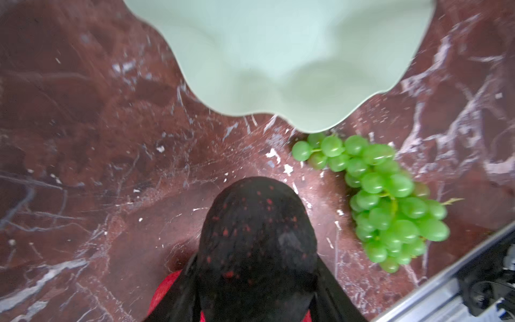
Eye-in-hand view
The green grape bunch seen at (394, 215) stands 6.8 cm high.
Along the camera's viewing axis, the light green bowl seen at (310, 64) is 18.2 cm out.
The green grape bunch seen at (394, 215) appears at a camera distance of 16.9 cm.
